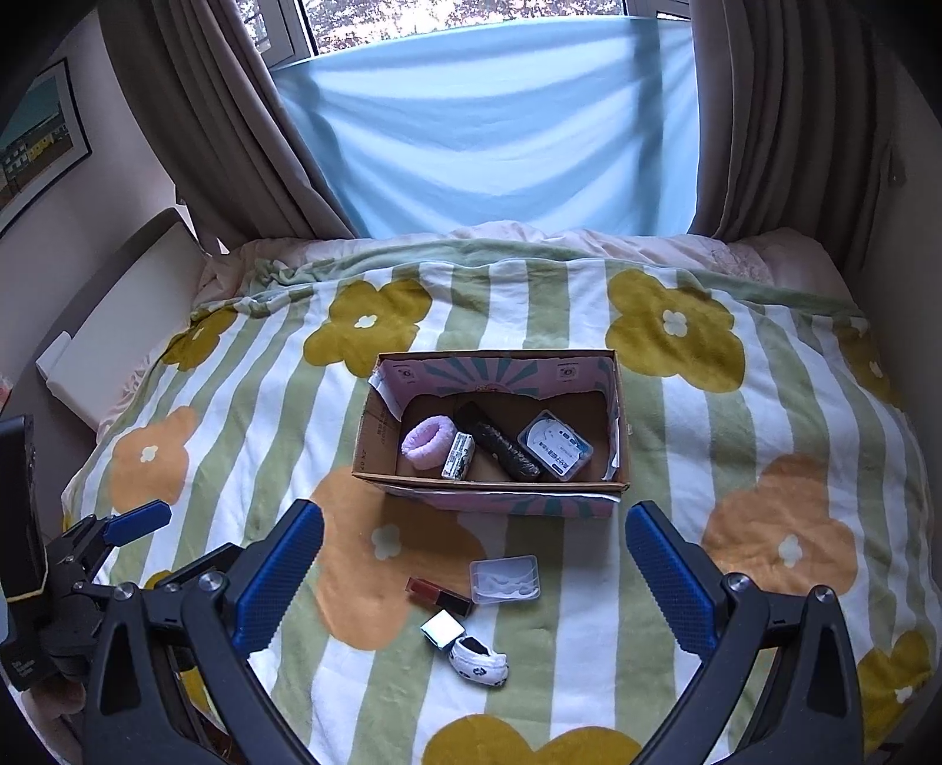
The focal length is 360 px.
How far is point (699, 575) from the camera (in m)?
0.068
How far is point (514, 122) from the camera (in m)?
0.654
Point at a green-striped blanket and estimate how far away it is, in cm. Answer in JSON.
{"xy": [773, 442], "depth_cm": 34.2}
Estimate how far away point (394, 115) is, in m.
0.657
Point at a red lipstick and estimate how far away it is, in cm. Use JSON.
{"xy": [423, 591], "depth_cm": 34.6}
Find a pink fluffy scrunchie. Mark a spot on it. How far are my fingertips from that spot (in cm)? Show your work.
Where the fingertips would meet: pixel (475, 501), depth ~ 12.9 cm
Pink fluffy scrunchie: pixel (427, 445), depth ~ 41.3 cm
Forward = object depth - fingertip depth = 41.3 - 12.9 = 28.4 cm
Right of the fingertips ~ -5.3 cm
Down from the fingertips ~ 1.4 cm
Straight-line distance = sqrt(forward**2 + right**2 + down**2) = sqrt(28.4**2 + (-5.3)**2 + 1.4**2) = 28.9 cm
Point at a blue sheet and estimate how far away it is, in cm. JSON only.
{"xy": [547, 123], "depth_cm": 64.2}
